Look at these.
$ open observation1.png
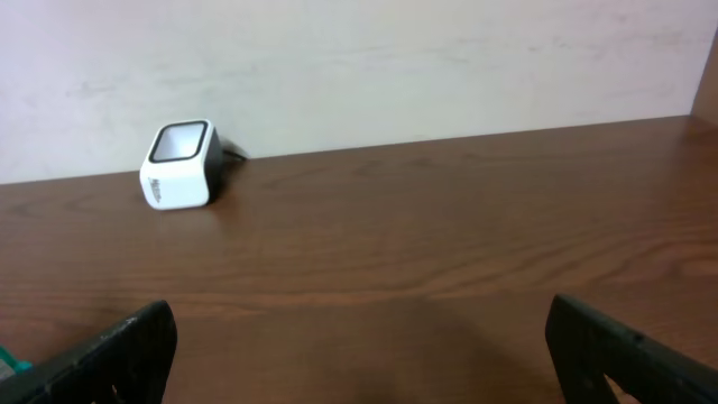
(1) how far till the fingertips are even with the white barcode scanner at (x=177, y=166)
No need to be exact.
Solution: around 357 mm
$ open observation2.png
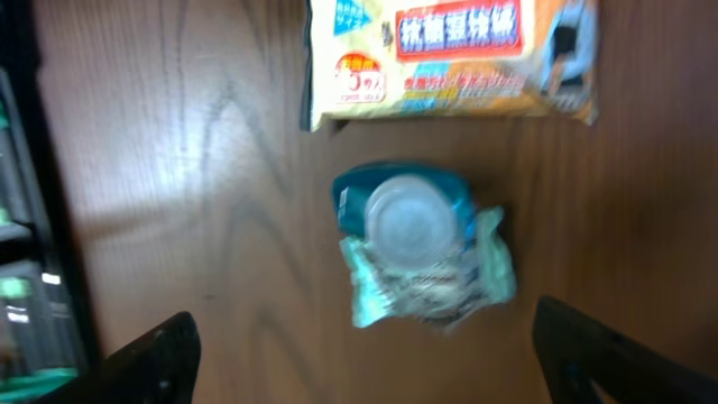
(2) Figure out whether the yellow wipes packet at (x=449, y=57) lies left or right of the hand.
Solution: right
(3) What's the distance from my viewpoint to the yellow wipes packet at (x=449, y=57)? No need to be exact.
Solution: around 241 mm
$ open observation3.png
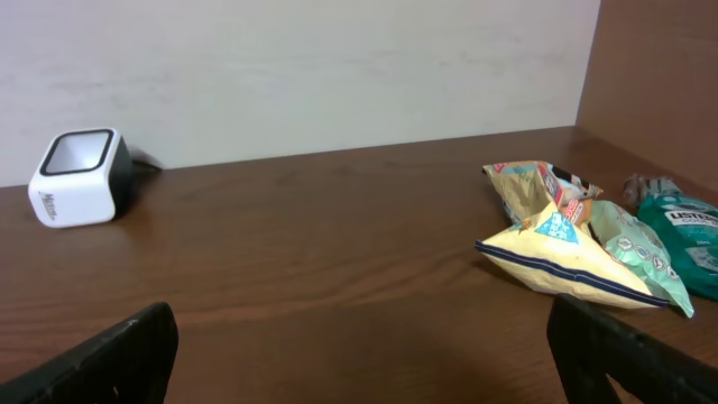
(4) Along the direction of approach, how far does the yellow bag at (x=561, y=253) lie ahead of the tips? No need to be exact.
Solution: around 166 mm
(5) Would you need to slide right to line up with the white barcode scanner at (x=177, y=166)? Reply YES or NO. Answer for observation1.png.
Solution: NO
